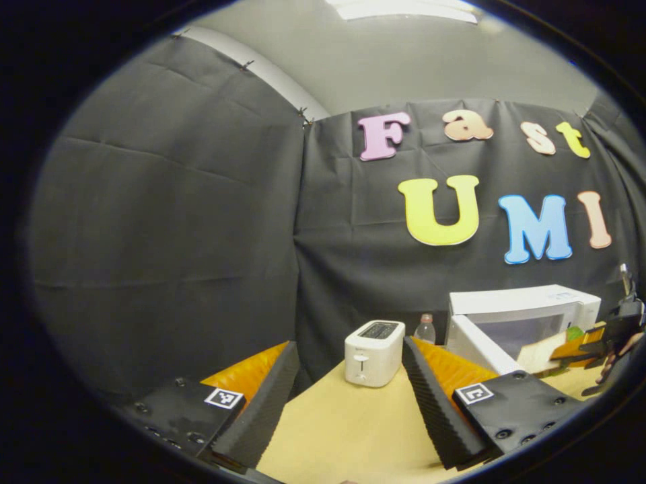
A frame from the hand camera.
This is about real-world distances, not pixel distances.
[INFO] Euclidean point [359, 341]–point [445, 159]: 92 cm
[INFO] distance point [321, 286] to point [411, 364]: 87 cm
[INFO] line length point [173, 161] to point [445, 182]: 107 cm
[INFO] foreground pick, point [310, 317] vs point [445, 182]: point [445, 182]
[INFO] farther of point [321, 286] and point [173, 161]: point [321, 286]
